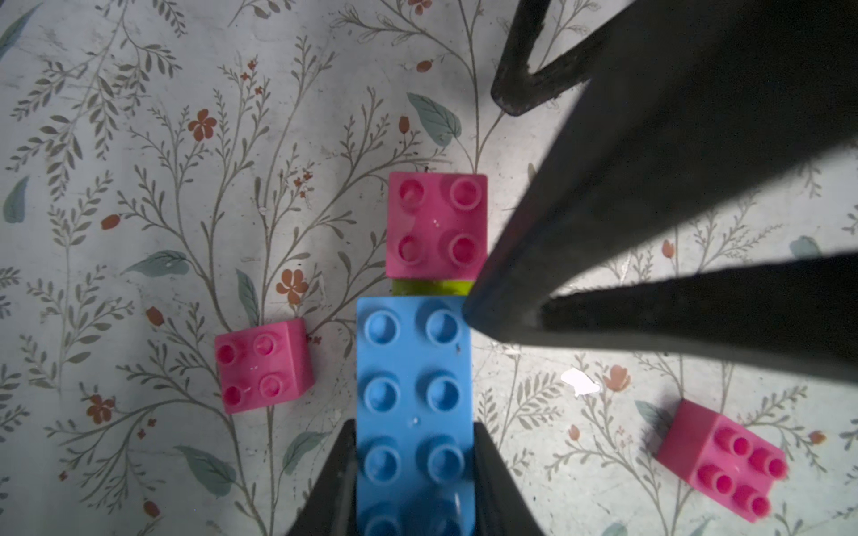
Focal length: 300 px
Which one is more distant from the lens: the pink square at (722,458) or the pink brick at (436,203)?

The pink square.

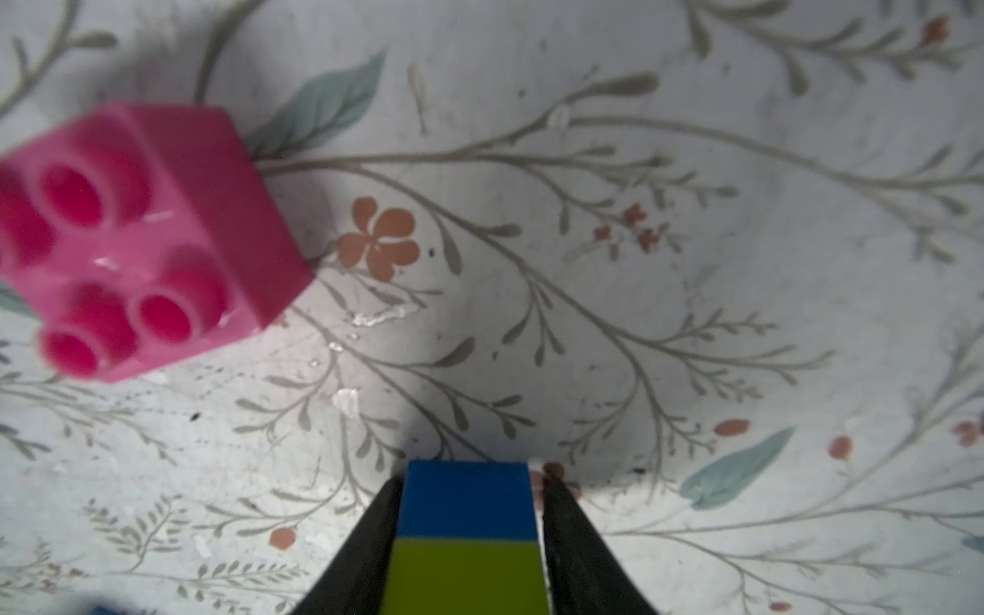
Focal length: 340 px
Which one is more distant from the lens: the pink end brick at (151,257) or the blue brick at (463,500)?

The blue brick.

